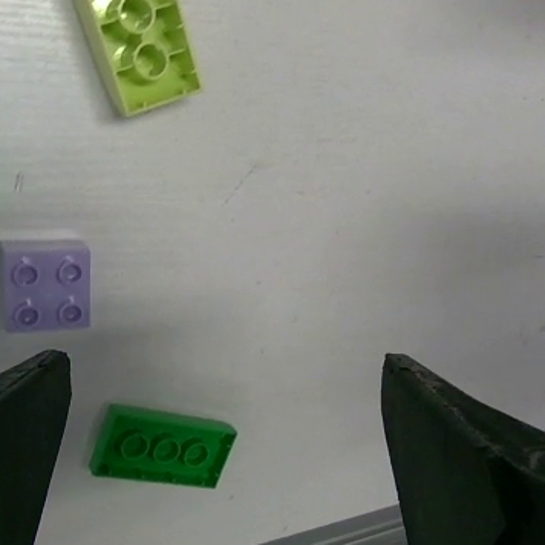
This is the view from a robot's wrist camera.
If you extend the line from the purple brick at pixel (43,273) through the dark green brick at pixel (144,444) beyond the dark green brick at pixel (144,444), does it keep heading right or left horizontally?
Right.
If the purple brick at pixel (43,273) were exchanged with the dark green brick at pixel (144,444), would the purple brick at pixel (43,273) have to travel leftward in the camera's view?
No.
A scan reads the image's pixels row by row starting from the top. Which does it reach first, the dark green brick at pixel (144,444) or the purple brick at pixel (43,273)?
The purple brick.
